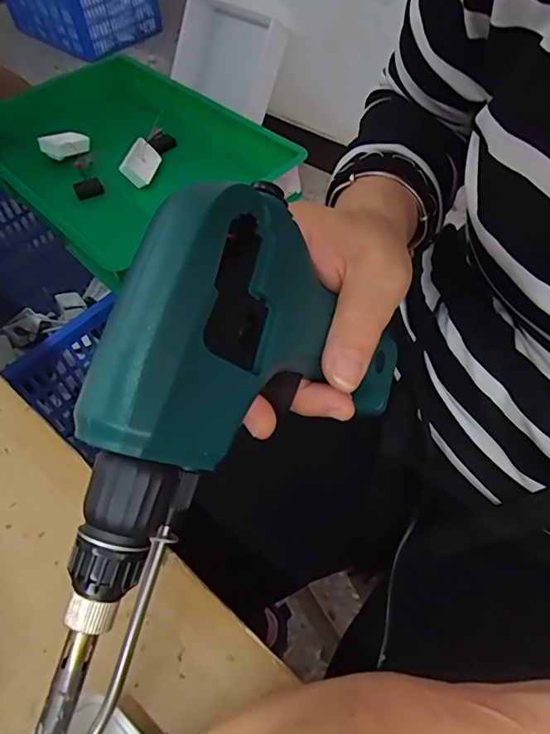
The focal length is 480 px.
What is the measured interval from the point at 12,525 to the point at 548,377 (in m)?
0.300

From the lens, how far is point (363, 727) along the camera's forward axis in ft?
0.329

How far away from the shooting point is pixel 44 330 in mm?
1015

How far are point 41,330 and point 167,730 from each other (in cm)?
100.1

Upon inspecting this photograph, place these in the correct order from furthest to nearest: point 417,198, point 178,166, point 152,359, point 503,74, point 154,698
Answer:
1. point 178,166
2. point 417,198
3. point 503,74
4. point 154,698
5. point 152,359

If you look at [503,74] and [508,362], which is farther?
[508,362]

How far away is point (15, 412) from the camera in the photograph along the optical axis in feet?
0.741

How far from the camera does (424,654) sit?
33.8 centimetres

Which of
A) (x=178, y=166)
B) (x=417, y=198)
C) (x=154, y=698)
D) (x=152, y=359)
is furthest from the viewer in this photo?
(x=178, y=166)

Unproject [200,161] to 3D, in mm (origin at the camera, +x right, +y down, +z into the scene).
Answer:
(-177, -487, 1131)

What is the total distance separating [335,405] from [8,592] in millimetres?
144

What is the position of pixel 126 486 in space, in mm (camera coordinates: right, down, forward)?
(-38, 31, 123)

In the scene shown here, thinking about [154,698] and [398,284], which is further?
[398,284]

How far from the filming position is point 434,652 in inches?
13.29

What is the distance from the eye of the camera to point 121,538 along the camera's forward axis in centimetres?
12.4

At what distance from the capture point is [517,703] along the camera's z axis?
11.9 centimetres

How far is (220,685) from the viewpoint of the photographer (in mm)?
161

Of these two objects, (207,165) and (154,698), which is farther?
(207,165)

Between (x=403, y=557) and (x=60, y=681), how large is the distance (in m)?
0.293

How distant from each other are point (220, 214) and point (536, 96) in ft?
0.544

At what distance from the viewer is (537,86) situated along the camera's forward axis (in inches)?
8.08

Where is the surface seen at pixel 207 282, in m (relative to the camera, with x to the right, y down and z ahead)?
(-0.018, -0.023, 0.128)

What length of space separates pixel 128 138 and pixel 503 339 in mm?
1168
